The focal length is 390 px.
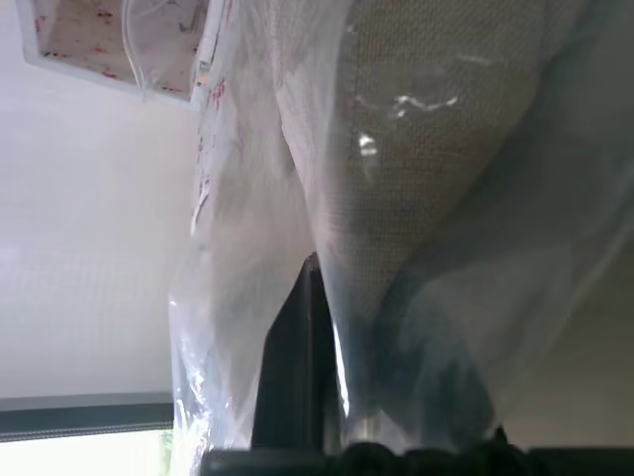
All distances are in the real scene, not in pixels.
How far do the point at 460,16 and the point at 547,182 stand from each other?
0.06m

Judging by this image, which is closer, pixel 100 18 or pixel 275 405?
pixel 275 405

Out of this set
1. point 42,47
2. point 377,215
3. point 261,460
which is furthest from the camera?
point 42,47

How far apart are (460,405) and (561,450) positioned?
34 mm

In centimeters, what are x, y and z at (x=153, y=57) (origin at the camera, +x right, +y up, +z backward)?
(-19.5, 21.7, -45.8)

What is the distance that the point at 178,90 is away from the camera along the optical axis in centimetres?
48.4

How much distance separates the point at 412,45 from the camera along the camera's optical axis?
7.1 centimetres

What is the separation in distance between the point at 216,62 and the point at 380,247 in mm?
414

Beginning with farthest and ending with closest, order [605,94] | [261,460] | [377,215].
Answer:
[605,94] > [377,215] > [261,460]

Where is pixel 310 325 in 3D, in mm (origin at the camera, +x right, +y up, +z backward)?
(-1, -15, -69)

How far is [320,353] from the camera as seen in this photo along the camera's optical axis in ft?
0.22

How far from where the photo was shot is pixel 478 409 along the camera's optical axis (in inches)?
3.02

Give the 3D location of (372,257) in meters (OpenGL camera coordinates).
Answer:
(0.010, -0.003, -0.071)

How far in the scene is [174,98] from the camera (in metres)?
0.49

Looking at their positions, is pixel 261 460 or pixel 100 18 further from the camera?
pixel 100 18

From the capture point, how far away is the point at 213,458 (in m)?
0.05

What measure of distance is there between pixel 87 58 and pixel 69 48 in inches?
0.78

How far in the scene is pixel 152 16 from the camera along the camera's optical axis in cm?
44.3

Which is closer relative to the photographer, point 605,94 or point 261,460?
point 261,460

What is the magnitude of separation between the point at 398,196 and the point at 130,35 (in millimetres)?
476

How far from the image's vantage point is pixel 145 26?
1.449 feet

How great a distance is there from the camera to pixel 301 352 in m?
0.07
